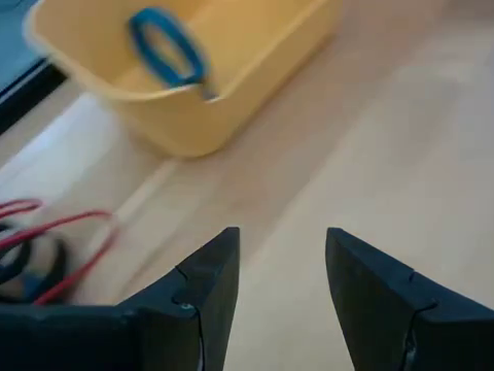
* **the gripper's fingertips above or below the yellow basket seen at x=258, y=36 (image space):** below
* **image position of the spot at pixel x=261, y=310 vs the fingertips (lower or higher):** lower
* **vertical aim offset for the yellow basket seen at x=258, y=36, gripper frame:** up by 8.0 centimeters
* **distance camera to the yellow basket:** 27.6 centimeters
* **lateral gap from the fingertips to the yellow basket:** left by 0.1 centimeters
